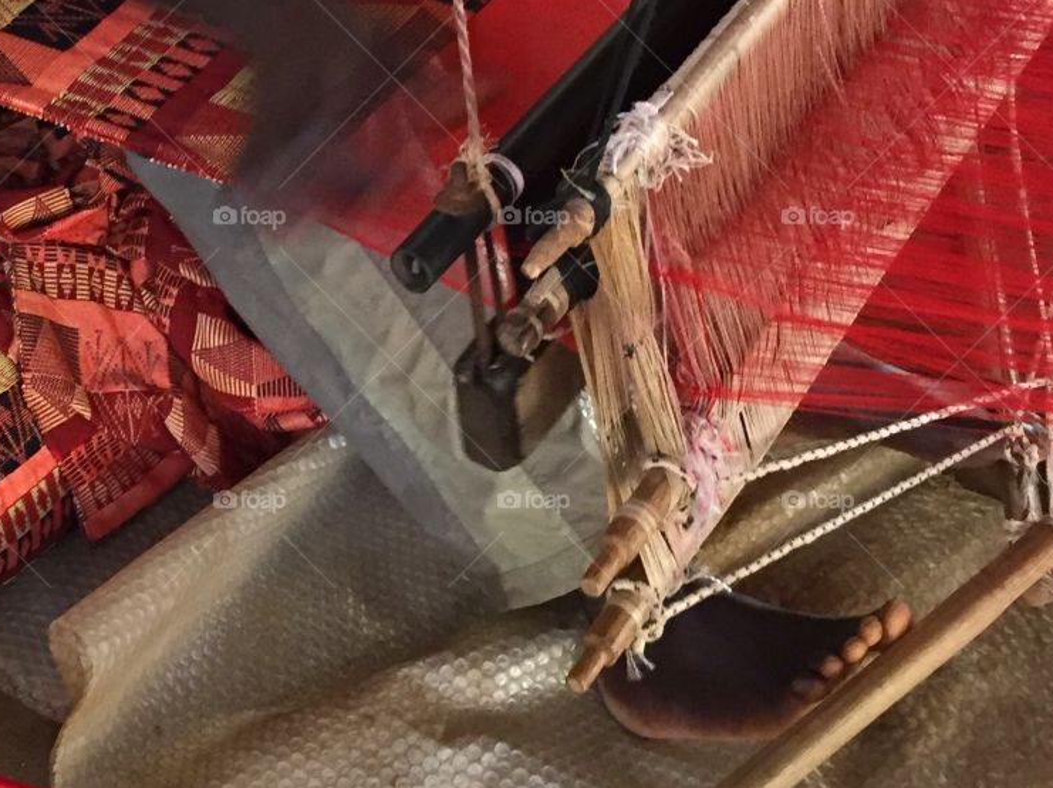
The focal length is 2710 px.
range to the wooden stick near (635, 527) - 181.2 cm
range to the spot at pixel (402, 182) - 198.9 cm
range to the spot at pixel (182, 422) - 266.0 cm
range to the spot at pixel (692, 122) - 180.7 cm
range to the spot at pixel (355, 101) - 198.2 cm
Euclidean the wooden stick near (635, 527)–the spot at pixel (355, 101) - 38.4 cm
